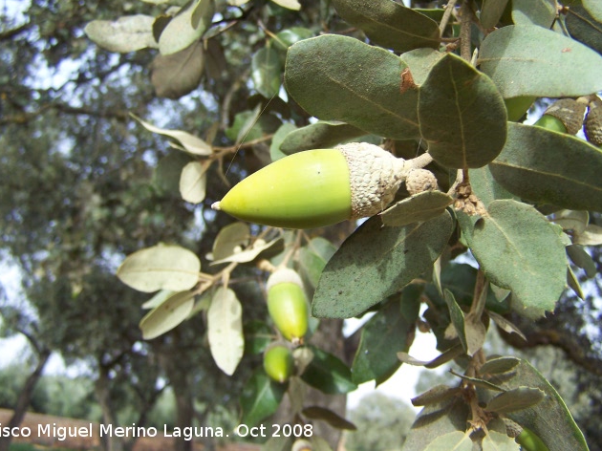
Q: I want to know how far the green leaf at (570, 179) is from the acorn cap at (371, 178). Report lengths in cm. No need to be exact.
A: 4
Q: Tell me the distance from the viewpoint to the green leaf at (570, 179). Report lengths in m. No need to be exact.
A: 0.18
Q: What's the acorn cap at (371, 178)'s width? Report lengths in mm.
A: 15
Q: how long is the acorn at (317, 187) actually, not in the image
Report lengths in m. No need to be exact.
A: 0.04
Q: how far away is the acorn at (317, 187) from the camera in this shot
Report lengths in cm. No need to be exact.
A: 19
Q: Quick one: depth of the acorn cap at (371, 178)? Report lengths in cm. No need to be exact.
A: 20
